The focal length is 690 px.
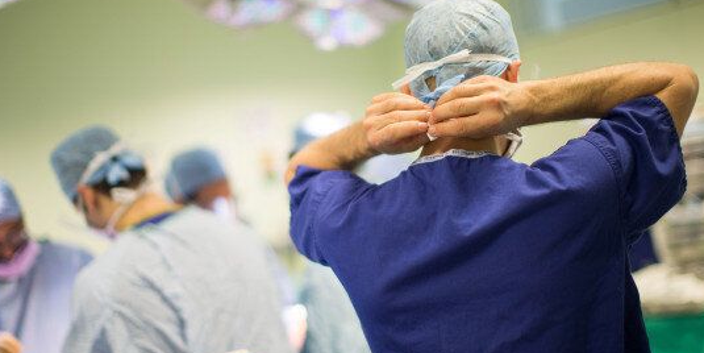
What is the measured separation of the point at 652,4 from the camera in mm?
3872

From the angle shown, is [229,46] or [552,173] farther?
[229,46]

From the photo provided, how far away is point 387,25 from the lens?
2.98 metres

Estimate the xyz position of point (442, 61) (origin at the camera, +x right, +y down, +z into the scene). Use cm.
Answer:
(15, -20, 118)

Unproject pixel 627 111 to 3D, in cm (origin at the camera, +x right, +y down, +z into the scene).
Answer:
(43, -10, 107)

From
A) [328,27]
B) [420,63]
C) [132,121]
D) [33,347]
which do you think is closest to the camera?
[420,63]

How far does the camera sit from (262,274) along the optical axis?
2.25 metres

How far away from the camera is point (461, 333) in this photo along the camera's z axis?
1.12 meters

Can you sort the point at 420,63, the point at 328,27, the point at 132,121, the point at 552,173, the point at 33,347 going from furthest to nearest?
the point at 328,27 → the point at 132,121 → the point at 33,347 → the point at 420,63 → the point at 552,173

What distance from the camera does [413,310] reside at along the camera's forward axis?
3.81 ft

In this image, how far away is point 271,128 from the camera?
278 centimetres

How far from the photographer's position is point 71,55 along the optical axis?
7.43 ft

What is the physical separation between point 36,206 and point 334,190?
4.15ft

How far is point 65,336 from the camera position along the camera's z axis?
2021 millimetres

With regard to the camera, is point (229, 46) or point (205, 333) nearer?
point (205, 333)

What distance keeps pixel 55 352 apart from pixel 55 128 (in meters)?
0.70

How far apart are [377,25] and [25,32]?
1.41 m

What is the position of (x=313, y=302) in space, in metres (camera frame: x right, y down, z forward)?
(-0.14, 0.45, 2.47)

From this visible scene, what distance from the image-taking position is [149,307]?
2.00 meters

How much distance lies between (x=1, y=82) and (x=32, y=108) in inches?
4.5

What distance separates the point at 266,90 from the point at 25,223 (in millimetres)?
1072

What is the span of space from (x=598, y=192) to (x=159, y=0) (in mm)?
1940

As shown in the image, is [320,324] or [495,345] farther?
[320,324]
